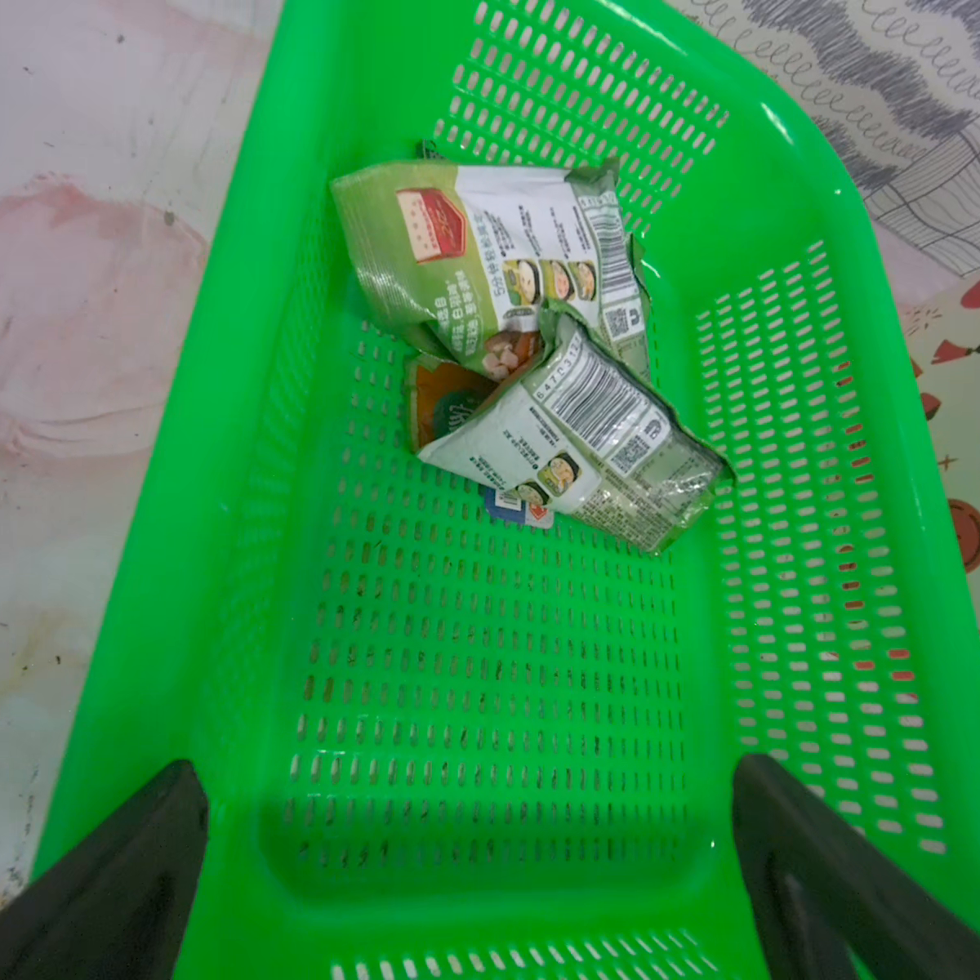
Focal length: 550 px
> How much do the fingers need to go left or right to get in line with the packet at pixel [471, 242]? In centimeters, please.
right: 0.1
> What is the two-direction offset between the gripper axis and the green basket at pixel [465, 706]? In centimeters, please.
left: 0.1, down: 8.0
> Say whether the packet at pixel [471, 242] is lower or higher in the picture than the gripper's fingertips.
higher
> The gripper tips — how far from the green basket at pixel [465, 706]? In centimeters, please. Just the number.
12.0
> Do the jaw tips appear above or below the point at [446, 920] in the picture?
above
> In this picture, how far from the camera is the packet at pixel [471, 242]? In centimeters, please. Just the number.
20.1
